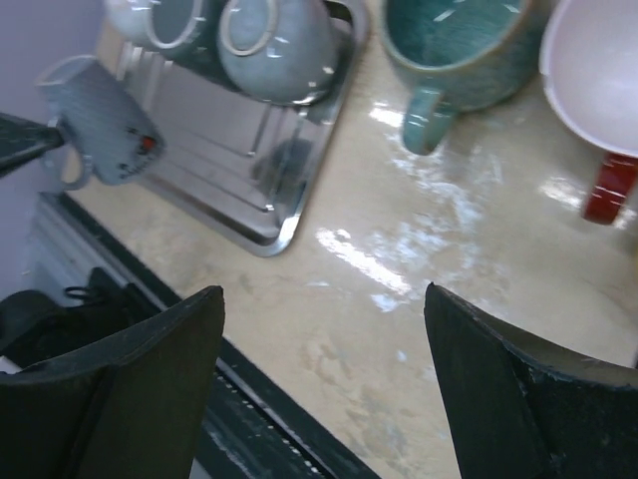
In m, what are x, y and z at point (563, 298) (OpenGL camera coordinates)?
(0.168, -0.038, -0.276)

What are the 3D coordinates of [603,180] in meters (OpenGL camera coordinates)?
(0.145, 0.034, -0.203)

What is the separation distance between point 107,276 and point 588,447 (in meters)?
0.600

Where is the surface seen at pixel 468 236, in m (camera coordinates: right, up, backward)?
(0.111, 0.008, -0.309)

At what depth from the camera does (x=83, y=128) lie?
298 mm

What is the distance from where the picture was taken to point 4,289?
0.659m

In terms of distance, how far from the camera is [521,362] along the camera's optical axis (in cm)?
7.4

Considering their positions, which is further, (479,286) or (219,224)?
(219,224)

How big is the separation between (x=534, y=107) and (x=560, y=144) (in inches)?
1.30

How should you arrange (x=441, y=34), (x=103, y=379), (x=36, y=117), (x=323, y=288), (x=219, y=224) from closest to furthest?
(x=103, y=379), (x=441, y=34), (x=323, y=288), (x=219, y=224), (x=36, y=117)

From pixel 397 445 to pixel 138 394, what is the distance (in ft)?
1.031

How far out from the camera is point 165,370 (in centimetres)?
9.5

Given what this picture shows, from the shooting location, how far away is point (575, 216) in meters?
0.272

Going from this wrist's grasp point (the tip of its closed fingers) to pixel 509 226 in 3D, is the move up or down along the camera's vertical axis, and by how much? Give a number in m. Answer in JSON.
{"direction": "up", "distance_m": 0.033}

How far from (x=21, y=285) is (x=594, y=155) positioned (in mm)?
836

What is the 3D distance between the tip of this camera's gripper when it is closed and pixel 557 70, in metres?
0.179

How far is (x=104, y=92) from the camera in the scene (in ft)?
0.982

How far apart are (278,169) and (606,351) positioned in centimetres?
31.3

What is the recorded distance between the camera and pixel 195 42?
339 mm

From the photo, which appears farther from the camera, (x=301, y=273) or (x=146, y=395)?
(x=301, y=273)

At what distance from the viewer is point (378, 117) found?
0.345m

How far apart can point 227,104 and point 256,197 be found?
11.3 centimetres

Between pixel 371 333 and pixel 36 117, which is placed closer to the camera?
pixel 371 333

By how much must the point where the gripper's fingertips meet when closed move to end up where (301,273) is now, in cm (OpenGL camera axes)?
(-2.4, -1.0, -23.9)

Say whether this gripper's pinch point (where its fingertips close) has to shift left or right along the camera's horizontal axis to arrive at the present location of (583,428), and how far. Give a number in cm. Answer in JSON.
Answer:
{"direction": "right", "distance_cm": 3.9}

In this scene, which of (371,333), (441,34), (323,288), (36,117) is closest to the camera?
(441,34)

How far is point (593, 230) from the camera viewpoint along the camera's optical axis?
0.875ft
